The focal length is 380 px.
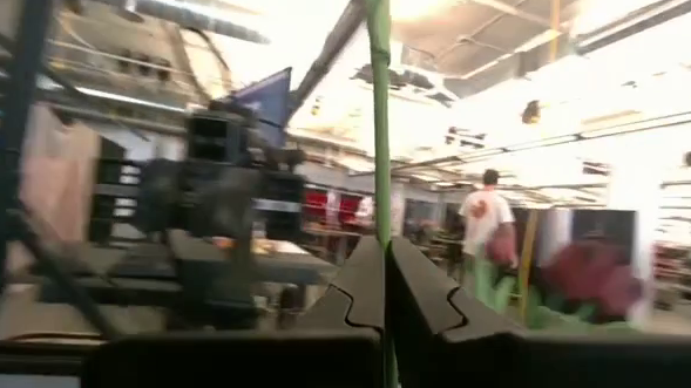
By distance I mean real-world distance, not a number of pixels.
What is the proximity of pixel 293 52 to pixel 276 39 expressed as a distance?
0.174 m

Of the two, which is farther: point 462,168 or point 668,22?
point 462,168

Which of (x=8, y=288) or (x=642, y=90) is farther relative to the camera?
(x=642, y=90)

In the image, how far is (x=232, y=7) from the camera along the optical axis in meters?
2.981

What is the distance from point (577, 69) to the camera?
2.960m

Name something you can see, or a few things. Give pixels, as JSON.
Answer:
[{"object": "vertical green stem", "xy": [380, 130]}]

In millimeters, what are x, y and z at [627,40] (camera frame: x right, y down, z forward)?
(2007, -1096, 2657)

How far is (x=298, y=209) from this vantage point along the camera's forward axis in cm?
36.0

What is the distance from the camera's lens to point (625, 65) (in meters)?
2.802

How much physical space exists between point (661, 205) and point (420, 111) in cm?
222.9

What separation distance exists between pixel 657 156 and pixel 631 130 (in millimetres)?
312

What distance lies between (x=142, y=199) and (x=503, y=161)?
4013 millimetres

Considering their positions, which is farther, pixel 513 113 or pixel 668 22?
pixel 513 113

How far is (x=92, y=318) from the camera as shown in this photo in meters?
0.609

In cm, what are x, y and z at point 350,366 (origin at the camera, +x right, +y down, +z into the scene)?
(0.0, 1.6, 3.4)

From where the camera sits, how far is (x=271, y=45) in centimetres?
318.6

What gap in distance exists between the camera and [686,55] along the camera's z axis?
2604mm

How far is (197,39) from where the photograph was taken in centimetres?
333.7
